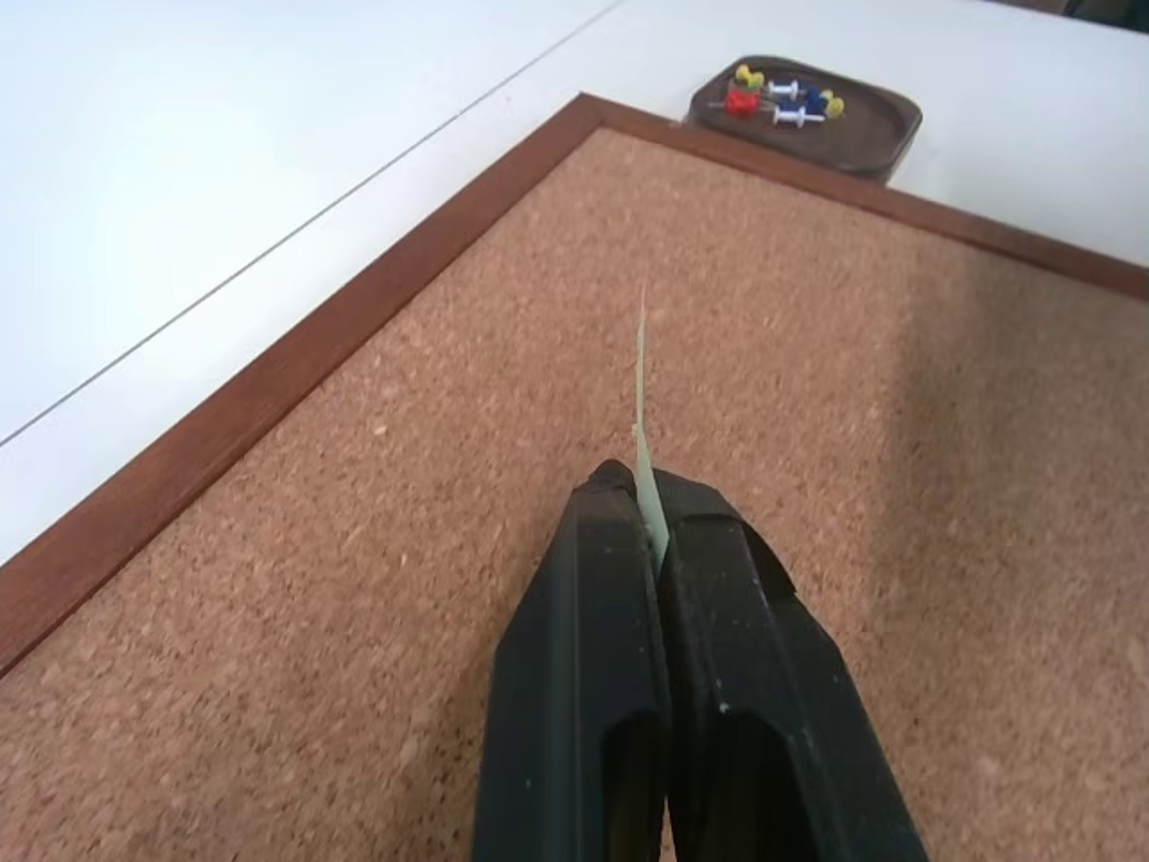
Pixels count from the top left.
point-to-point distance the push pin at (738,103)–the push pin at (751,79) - 2.6 centimetres
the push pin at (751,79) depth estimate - 31.6 centimetres
